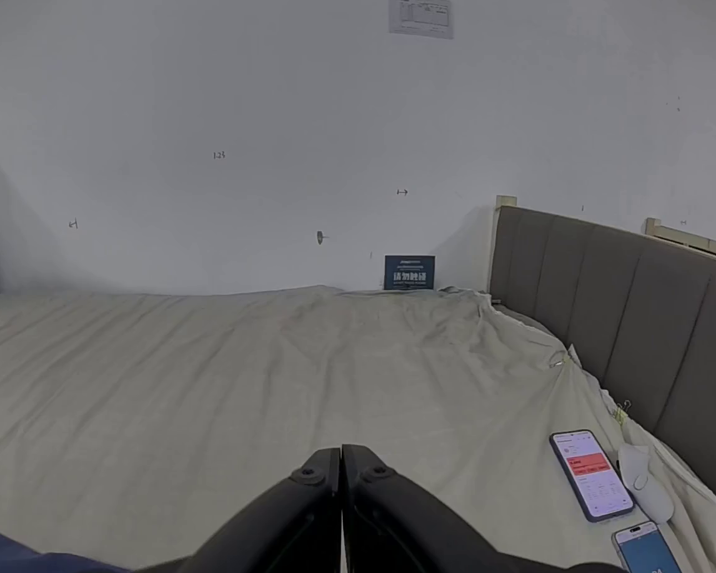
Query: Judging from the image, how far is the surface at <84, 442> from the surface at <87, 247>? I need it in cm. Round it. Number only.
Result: 102
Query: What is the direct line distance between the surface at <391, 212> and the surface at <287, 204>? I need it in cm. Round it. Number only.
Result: 35
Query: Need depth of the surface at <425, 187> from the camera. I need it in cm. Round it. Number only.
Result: 115
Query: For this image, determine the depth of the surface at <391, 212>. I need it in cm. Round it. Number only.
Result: 117
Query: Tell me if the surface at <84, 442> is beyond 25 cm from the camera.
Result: Yes.
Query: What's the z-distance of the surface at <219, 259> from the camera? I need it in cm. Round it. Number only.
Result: 117
